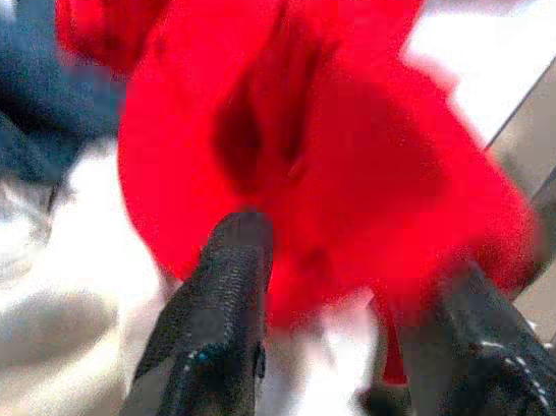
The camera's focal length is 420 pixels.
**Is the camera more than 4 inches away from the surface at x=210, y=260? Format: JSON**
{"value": false}

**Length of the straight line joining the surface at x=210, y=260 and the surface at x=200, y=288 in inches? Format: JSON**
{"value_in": 0.3}

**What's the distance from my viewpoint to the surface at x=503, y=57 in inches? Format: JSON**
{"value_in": 15.8}

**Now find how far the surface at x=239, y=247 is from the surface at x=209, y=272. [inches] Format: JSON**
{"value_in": 0.3}

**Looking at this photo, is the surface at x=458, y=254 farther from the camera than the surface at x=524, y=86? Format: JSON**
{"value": false}

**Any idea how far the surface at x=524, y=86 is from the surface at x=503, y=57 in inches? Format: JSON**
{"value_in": 1.7}

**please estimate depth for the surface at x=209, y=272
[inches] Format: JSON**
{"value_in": 2.8}

